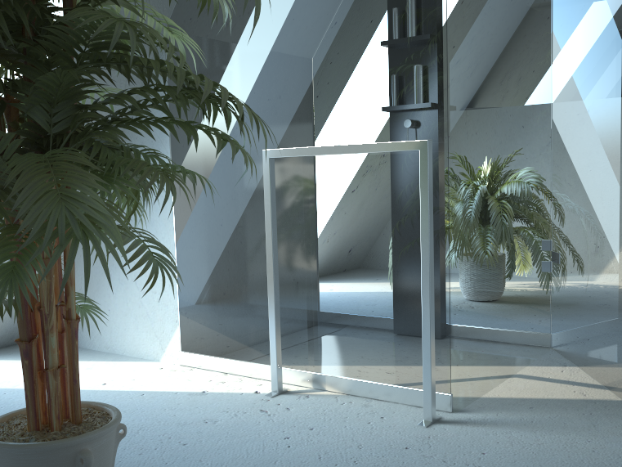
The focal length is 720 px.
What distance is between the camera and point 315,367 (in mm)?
2605

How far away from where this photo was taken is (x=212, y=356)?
9.53 ft

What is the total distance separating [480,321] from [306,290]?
1069 millimetres

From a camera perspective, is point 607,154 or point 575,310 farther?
point 575,310

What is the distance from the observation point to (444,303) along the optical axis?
2.28 meters

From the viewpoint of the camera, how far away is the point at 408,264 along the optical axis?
7.71ft

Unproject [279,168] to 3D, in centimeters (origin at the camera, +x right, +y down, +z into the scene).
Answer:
(-11, -24, 263)

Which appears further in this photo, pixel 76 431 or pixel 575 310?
pixel 575 310

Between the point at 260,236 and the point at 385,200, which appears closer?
the point at 385,200

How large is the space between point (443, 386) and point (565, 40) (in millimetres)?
1476

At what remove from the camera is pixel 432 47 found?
2242 mm

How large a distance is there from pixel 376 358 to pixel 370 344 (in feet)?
0.17

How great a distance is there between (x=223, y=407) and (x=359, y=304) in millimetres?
575

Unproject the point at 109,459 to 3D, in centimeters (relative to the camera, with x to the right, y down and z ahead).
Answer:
(-43, 48, 154)

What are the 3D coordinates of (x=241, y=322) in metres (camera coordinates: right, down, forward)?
(-0.27, 0.34, 2.80)

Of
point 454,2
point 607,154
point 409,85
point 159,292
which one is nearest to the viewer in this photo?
point 409,85

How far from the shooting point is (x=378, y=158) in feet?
7.82

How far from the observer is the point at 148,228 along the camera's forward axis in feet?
10.1

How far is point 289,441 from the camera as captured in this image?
6.88 feet

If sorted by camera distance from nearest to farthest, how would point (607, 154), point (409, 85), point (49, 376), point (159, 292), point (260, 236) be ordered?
point (49, 376)
point (409, 85)
point (607, 154)
point (260, 236)
point (159, 292)

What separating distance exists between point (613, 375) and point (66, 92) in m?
1.97

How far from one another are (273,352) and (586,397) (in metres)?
1.08

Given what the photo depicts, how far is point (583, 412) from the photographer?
2257 millimetres
